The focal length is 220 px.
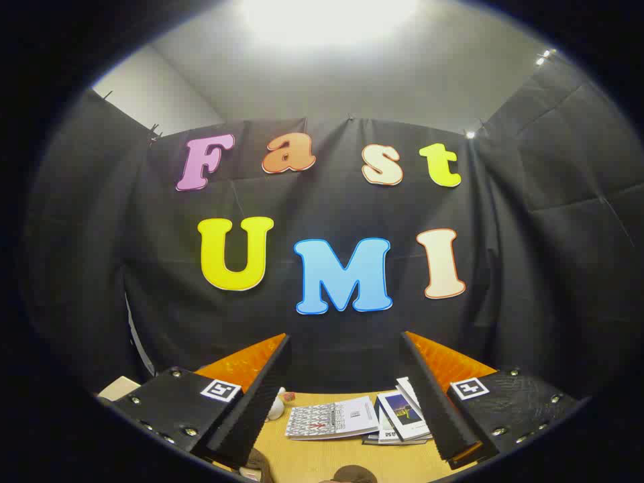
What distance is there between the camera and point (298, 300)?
71.9 centimetres

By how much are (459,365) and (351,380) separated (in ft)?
2.487

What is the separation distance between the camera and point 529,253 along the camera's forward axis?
0.501m

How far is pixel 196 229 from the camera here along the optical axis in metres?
0.776

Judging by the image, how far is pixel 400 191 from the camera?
0.787 metres

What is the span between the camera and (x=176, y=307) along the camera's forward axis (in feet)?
2.373

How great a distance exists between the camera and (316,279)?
0.725 meters

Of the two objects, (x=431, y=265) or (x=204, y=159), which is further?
(x=204, y=159)

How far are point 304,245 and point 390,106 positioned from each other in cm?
123.2

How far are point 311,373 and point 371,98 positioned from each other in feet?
5.683

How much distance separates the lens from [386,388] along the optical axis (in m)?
0.616

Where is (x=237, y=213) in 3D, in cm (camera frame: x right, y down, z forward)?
(-31.9, -12.1, 78.3)

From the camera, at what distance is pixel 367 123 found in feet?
2.808

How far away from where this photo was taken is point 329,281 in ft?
2.373

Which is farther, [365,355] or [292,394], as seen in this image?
[365,355]

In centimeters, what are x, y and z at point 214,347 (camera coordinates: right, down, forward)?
(-43.5, 46.2, 68.9)

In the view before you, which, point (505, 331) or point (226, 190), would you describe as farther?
point (226, 190)

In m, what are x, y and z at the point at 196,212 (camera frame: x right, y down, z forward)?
(-0.512, -0.139, 0.788)

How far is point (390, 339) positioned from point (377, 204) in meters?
0.560

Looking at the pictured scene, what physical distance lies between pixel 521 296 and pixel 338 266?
675mm

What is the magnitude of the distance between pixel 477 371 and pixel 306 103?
1.697m
